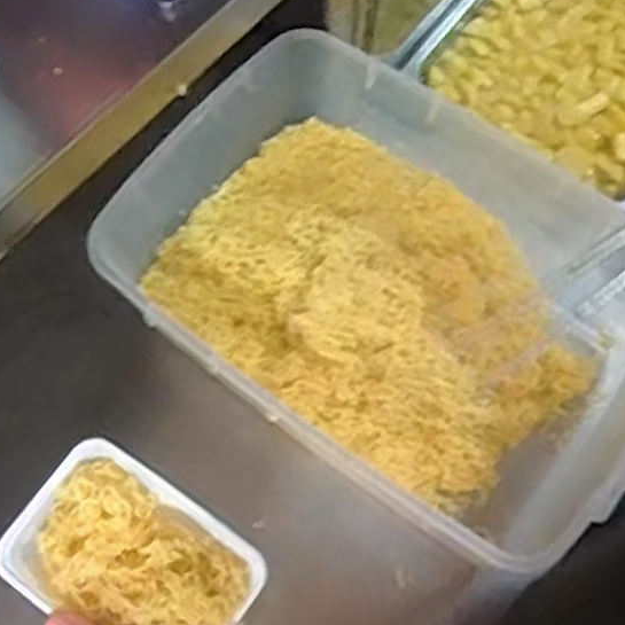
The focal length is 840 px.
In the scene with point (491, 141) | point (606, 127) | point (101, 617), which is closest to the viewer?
point (101, 617)

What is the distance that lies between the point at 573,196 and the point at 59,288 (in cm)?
46.3

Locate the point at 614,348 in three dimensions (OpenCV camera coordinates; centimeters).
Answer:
(27.6, 3.2, 76.8)

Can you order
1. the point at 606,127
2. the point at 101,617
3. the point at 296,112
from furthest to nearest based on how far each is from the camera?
1. the point at 606,127
2. the point at 296,112
3. the point at 101,617

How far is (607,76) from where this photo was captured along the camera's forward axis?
41.74 inches

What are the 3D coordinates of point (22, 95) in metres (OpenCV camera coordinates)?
(-0.212, -0.159, 0.618)

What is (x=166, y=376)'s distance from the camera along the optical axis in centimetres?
80.8

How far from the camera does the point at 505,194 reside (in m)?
0.75

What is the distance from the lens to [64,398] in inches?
31.20

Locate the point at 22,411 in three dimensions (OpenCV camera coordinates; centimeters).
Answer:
(-26.6, 9.0, 78.3)

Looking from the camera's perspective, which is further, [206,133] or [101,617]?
[206,133]

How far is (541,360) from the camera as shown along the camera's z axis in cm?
75.3

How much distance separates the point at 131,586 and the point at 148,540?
0.04 m

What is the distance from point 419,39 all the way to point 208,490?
59.9cm

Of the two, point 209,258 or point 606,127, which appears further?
point 606,127

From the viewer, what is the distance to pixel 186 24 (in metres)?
0.57

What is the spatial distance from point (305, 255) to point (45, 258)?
0.769 ft

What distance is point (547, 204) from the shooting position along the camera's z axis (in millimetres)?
727

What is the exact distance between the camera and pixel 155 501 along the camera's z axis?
0.62m

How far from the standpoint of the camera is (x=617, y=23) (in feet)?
3.60

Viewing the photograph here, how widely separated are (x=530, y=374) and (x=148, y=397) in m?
0.35

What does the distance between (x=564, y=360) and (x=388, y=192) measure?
0.22 m

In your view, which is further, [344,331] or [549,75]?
[549,75]
